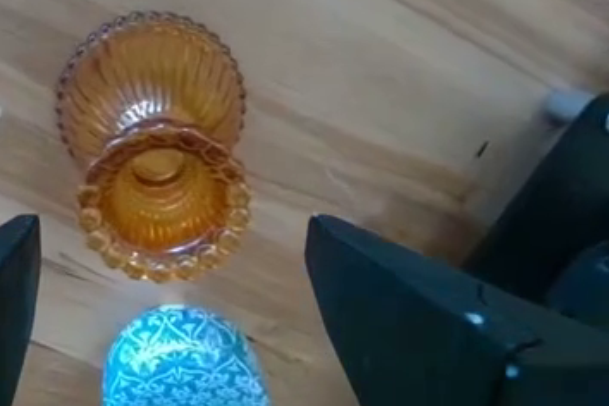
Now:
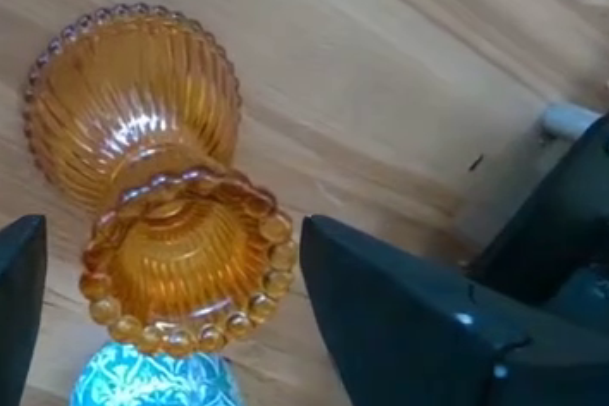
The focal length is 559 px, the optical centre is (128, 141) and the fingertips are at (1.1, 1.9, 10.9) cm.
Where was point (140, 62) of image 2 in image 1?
[148, 59]
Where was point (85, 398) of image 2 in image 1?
[114, 360]
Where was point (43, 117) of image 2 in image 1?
[70, 109]
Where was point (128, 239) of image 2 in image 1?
[117, 186]
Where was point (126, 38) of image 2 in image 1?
[137, 39]
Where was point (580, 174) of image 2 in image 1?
[578, 155]
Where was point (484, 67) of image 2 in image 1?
[483, 59]
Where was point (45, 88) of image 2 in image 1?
[72, 84]
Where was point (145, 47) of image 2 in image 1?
[153, 46]
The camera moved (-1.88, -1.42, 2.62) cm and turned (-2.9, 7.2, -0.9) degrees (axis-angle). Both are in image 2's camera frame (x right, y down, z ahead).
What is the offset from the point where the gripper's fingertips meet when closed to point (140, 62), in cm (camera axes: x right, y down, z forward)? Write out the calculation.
Match in image 1: (148, 59)
Lens distortion: small
With the camera's turn undone = (148, 59) rotated by (2.9, -7.2, 0.9) degrees = (79, 29)
Shift in x = 79 - 140 = -61 px
Pixels from centre = 79 - 128 = -49 px
Depth = (focal length * move right - pixels from centre * move ahead) / shift = (559 * (-1.88) - (-49) * 2.62) / (-61) = (-1050.92 - (-128.38)) / (-61) = -922.54 / (-61) = 15.1 cm
Right of the camera = (x - centre x) * depth / focal length = (140 - 128) * 15.1 / 559 = 0.3 cm
Down from the camera = (y - centre y) * depth / focal length = (62 - 141) * 15.1 / 559 = -2.1 cm
From the fingertips = (right, down, depth) - fingertips = (0.3, -2.1, 15.1) - (1.1, 1.9, 10.9) = (-0.8, -4.0, 4.2) cm
Between the fingers? no
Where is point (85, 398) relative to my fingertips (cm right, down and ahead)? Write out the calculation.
Match in image 1: (114, 360)
Lens distortion: small
With the camera's turn undone = (114, 360) rotated by (2.9, -7.2, 0.9) degrees = (41, 329)
Shift in y = 329 - 398 = -69 px
Pixels from centre = 329 - 141 = 188 px
Depth = (focal length * move down - pixels from centre * move ahead) / shift = (559 * (-1.42) - 188 * 2.62) / (-69) = (-793.78 - 492.56) / (-69) = -1286.34 / (-69) = 18.6 cm
Right of the camera = (x - centre x) * depth / focal length = (85 - 128) * 18.6 / 559 = -1.4 cm
Down from the camera = (y - centre y) * depth / focal length = (398 - 141) * 18.6 / 559 = 8.6 cm
From the fingertips = (right, down, depth) - fingertips = (-1.4, 8.6, 18.6) - (1.1, 1.9, 10.9) = (-2.5, 6.7, 7.7) cm
Between the fingers? no
